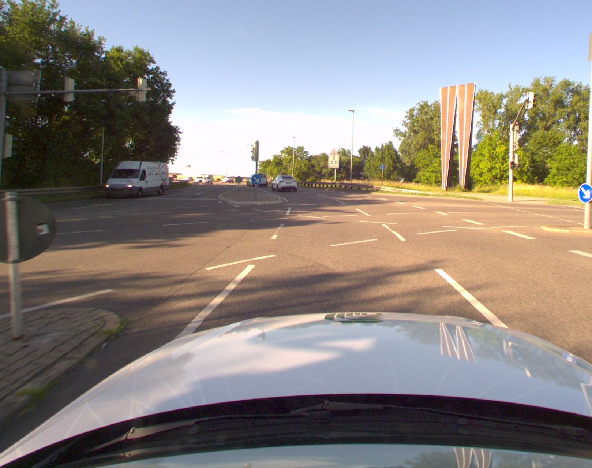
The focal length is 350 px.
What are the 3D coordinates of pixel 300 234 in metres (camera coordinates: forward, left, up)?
(9.96, -0.17, -0.01)

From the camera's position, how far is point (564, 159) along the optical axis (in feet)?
204

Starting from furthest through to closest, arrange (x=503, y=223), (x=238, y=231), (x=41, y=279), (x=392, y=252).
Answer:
(x=503, y=223) > (x=238, y=231) > (x=392, y=252) > (x=41, y=279)

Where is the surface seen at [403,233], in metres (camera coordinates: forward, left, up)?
(9.90, -3.10, 0.00)

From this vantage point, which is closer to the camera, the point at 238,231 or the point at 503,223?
the point at 238,231

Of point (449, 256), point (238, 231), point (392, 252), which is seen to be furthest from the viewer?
point (238, 231)

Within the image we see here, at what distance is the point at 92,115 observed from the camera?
2501 cm

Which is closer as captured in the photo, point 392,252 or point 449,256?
point 449,256

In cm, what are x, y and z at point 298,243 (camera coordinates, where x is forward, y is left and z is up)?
(876, -12, -21)

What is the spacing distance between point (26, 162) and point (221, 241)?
2761 cm

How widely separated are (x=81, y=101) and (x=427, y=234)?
76.2ft

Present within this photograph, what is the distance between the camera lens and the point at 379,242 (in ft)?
28.1

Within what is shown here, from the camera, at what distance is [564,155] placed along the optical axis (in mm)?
55773

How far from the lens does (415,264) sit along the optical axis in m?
6.29

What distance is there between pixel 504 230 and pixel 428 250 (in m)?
4.27

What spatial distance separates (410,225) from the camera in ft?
37.7

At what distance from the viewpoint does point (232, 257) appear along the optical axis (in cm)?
731

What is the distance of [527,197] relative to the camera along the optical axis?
26.2 m

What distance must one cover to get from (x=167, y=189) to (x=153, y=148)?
11.8 m

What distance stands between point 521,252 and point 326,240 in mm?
4426

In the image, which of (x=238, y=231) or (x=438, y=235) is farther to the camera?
(x=238, y=231)

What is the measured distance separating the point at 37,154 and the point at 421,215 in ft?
91.8

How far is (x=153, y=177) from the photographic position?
1100 inches
